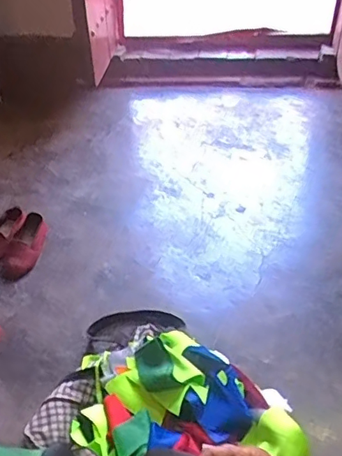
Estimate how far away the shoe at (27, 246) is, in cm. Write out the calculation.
Edges: (41, 215), (8, 281)
Physical size across the view ≈ 20.3 cm
Size in pixels = sqrt((41 - 8)^2 + (281 - 215)^2) = 74 px
Focal length ≈ 510 px
Depth = focal length * physical size / size in pixels = 510 * 20.3 / 74 = 139.9 cm
